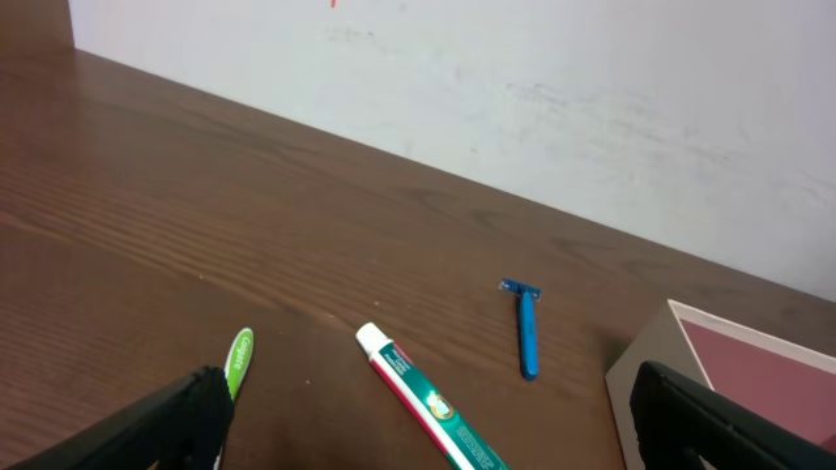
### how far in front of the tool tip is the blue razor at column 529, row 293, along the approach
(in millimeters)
Around 268 millimeters

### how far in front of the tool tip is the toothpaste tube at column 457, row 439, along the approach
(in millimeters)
Around 104 millimeters

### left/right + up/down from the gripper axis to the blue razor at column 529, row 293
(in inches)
4.0 inches right / 6.0 inches down

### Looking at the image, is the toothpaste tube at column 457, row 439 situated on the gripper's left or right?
Right

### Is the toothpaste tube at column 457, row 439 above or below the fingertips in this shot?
Below

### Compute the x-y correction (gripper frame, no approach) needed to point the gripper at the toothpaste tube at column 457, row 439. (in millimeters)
22 millimeters right / 149 millimeters down

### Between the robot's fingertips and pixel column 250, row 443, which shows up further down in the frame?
Pixel column 250, row 443

